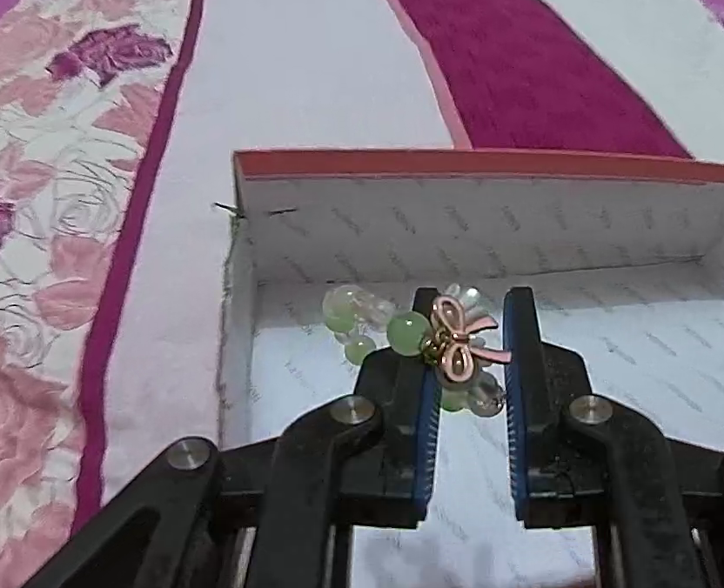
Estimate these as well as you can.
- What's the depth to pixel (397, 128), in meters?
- Somewhere near 0.348 meters.
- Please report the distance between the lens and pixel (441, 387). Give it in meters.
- Estimated at 0.105 meters.
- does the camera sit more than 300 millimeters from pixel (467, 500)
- No.
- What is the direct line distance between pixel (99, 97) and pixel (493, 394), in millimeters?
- About 366 millimeters apart.
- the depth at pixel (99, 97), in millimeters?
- I'd estimate 348 millimeters.
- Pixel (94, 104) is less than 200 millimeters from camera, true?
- No.
